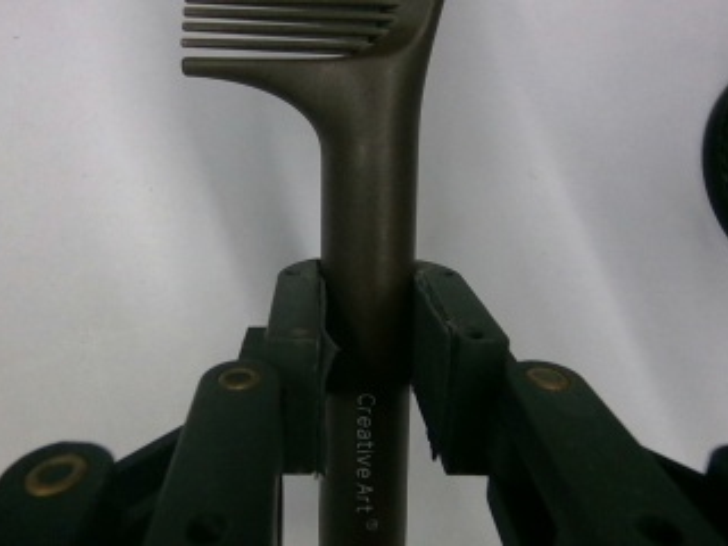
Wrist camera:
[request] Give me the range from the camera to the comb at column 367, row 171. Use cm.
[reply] Maybe 7.7 cm.
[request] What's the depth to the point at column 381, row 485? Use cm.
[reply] 8.4 cm, roughly.
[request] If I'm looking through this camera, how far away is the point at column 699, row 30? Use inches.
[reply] 6.7 in from the camera.
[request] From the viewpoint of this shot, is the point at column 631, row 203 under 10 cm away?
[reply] no
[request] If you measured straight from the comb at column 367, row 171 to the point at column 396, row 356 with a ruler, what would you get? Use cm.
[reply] Straight line: 3.1 cm.
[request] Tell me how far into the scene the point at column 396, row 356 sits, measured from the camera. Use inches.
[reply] Estimated at 3.3 in.
